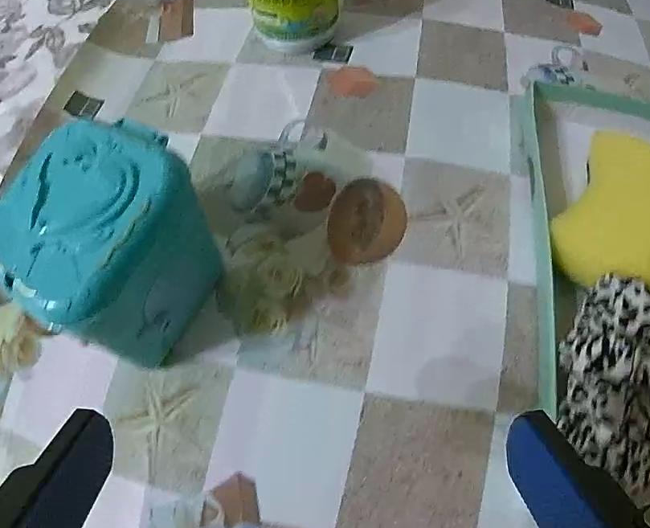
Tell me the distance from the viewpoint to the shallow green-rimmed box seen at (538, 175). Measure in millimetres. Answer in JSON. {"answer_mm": 225}
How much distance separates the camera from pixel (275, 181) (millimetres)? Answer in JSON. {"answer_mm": 268}
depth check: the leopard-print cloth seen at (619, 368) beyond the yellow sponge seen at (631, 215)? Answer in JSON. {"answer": false}
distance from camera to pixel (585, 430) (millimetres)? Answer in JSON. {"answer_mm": 162}
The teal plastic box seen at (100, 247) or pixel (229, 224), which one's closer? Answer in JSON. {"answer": "teal plastic box seen at (100, 247)"}
